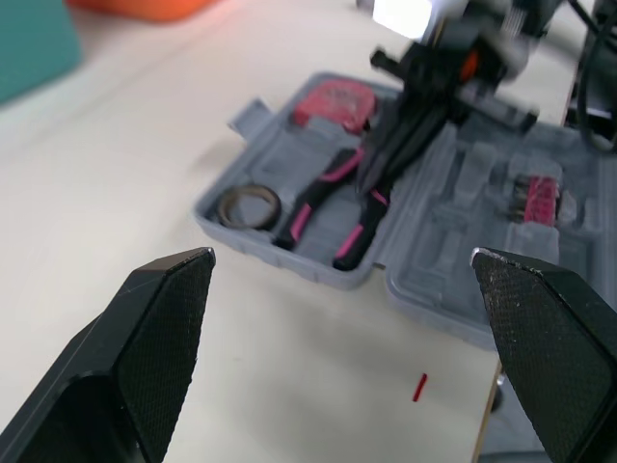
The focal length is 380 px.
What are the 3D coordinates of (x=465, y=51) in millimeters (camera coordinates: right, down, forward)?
(83, -92, 193)

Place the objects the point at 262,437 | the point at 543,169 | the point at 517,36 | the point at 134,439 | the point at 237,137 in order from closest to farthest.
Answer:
1. the point at 134,439
2. the point at 262,437
3. the point at 517,36
4. the point at 543,169
5. the point at 237,137

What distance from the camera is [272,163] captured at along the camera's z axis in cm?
29.2

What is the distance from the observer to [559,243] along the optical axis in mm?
235

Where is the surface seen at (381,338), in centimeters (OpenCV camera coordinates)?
(4.1, 6.0, 20.5)

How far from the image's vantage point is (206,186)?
11.01 inches

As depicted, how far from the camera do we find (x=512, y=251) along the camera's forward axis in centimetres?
22.6

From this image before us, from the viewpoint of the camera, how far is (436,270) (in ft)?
0.740

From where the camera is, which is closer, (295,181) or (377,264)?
(377,264)

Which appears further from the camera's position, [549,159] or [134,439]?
[549,159]

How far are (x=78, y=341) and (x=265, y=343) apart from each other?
0.491 ft

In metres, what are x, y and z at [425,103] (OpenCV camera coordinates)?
(0.070, -0.074, 0.220)

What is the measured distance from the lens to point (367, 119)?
1.017 feet

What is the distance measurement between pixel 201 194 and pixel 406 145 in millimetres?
138

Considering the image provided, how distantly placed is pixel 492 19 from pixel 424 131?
0.066m

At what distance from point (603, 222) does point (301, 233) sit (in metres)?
0.194

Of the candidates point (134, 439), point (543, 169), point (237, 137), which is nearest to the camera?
point (134, 439)

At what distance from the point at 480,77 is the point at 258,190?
0.507 ft

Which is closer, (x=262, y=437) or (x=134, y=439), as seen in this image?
(x=134, y=439)

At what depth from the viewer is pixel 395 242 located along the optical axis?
0.741ft

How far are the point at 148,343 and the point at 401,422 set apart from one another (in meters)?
0.154

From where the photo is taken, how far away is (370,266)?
0.724 feet

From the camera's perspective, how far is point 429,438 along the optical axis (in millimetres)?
174
